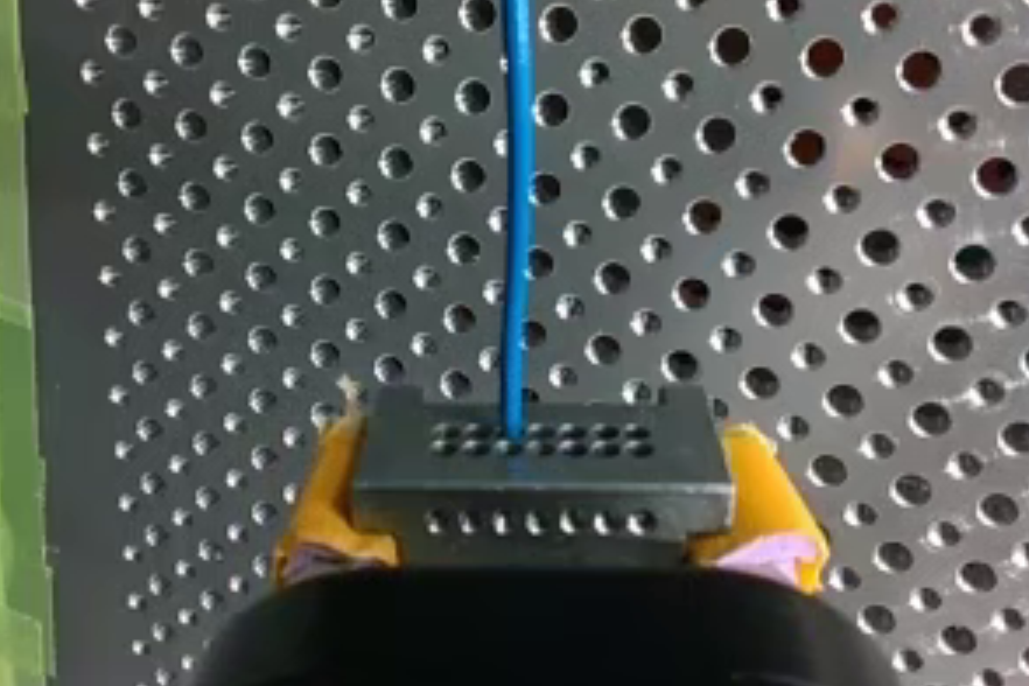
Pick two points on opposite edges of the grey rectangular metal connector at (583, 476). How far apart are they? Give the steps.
True span ≈ 4.1 cm
Opposite edges: (358, 476), (729, 476)
Span in pixels = 729 − 358 = 371 px
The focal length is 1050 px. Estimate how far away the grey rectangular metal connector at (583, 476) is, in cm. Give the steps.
Depth = focal length × true span / span in pixels = 1050 × 4.1 / 371 = 11.6 cm
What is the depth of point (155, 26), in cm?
27.9
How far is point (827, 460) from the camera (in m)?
0.270
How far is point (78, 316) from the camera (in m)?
0.325
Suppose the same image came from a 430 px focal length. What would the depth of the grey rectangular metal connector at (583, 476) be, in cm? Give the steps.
Depth = focal length × true span / span in pixels = 430 × 4.1 / 371 = 4.8 cm
